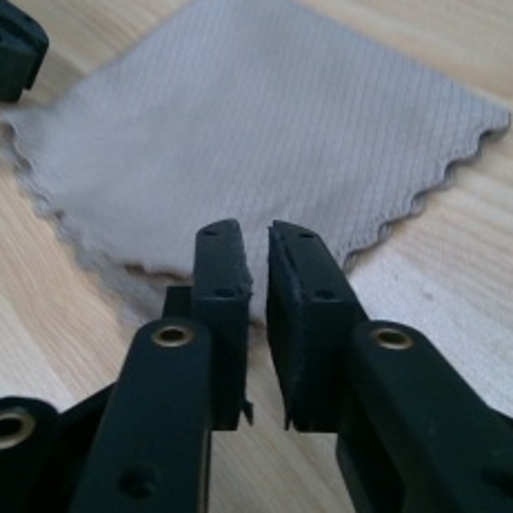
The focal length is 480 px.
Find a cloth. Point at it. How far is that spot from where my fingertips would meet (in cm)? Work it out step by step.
Where the fingertips would meet: at (252, 274), depth ≈ 11.2 cm
Cloth: at (258, 118), depth ≈ 17.0 cm
Forward = object depth - fingertip depth = 17.0 - 11.2 = 5.8 cm
Right of the fingertips ≈ 0.7 cm
Down from the fingertips ≈ -5.1 cm
Distance = sqrt(forward^2 + right^2 + down^2) = sqrt(5.8^2 + 0.7^2 + (-5.1)^2) = 7.8 cm
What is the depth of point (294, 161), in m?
0.157
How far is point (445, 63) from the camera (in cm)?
17.2
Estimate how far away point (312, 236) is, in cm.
9.5
